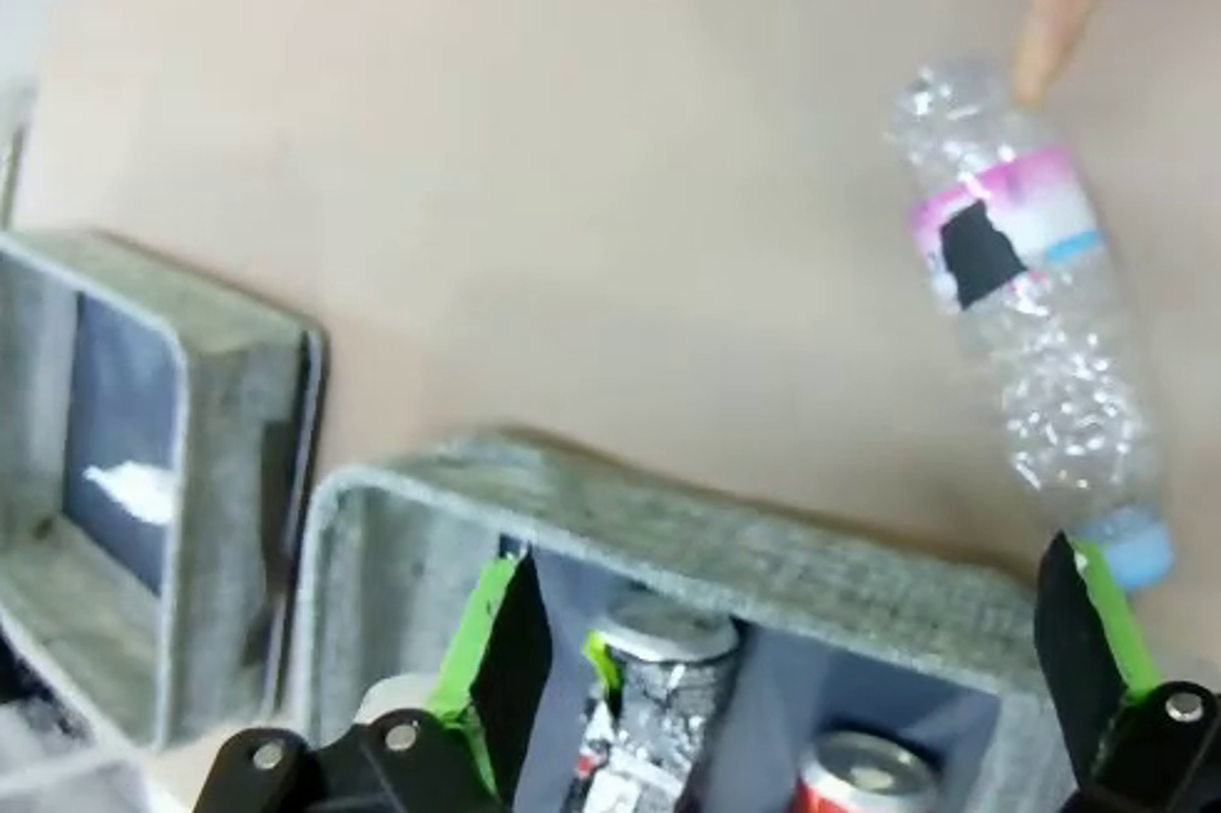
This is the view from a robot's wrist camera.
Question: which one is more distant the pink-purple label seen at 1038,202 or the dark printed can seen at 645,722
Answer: dark printed can

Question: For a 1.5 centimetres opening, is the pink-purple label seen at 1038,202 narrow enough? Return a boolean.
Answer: false

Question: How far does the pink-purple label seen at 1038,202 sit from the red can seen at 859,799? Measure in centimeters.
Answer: 19.3

